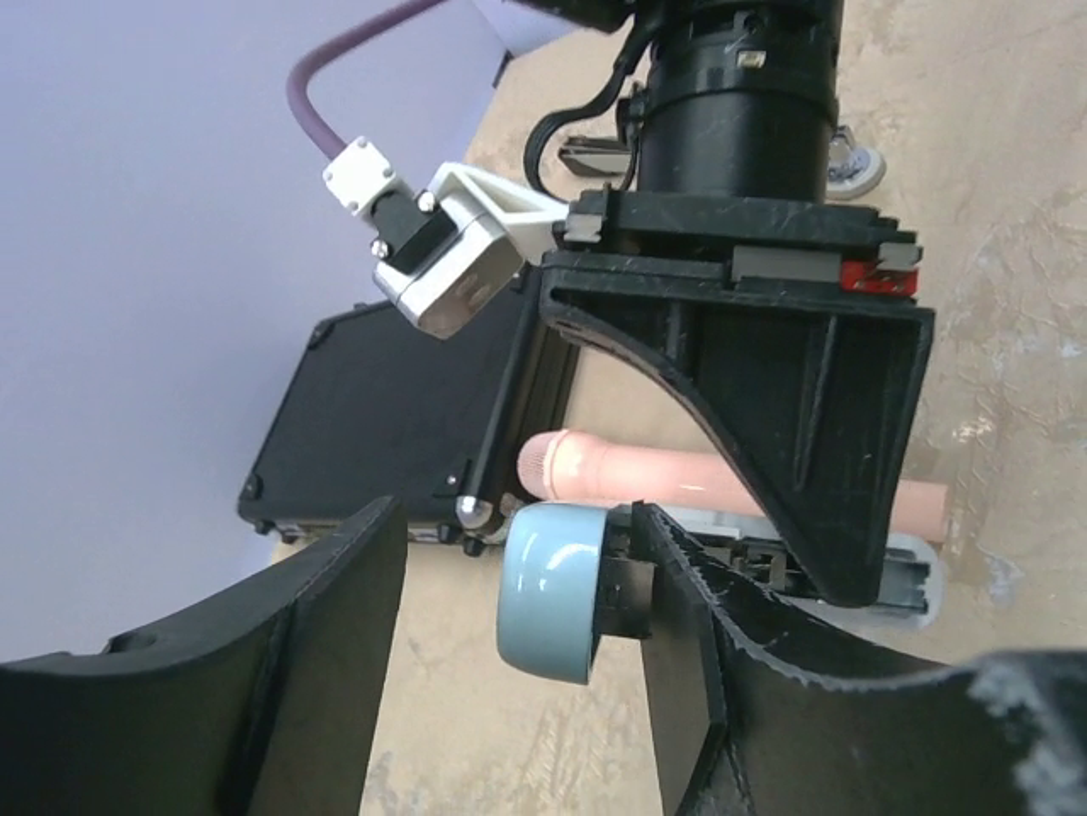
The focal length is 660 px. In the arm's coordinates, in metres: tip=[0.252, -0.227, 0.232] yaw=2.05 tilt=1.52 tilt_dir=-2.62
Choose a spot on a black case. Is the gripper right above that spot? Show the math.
Black case: at (398, 412)
Where the gripper would land: (841, 709)
Error right in the image ~ -0.235 m
Error up in the image ~ 0.224 m
Image right, in the arm's axes = (cos(yaw), sin(yaw)) = (cos(2.05), sin(2.05)) = (-0.461, 0.887)
Image up, in the arm's axes = (-sin(yaw), cos(yaw)) = (-0.887, -0.461)
Move = error right * image right + error up * image up = -0.235 * (-0.461, 0.887) + 0.224 * (-0.887, -0.461) = (-0.090, -0.312) m
Goal = tip + move = (0.252, -0.227) + (-0.090, -0.312) = (0.162, -0.539) m
Length of the move = sqrt((-0.090)**2 + (-0.312)**2) = 0.325 m
Lined up (within 0.02 m)? 0.325 >= 0.02, so no
